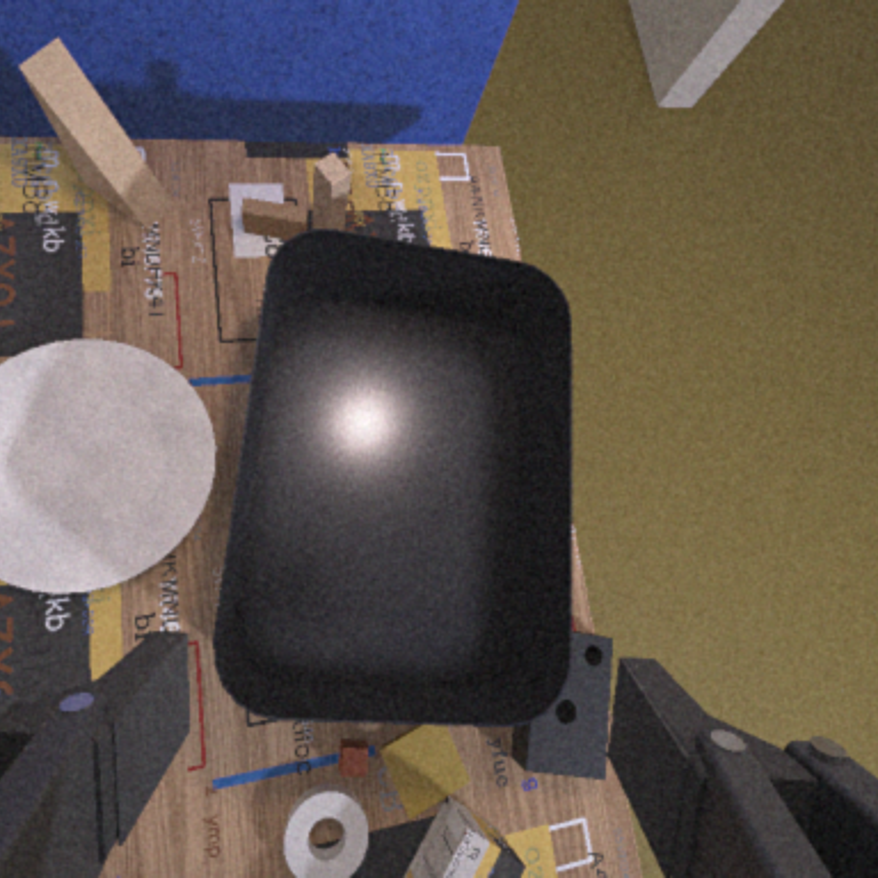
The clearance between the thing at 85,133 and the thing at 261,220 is 0.07 m.
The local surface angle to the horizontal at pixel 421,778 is 0°.
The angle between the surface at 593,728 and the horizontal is 0°.
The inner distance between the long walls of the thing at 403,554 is 0.27 m.
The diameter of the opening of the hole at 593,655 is 0.02 m.
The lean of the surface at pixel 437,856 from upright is 1°.
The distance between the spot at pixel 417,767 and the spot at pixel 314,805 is 0.09 m.
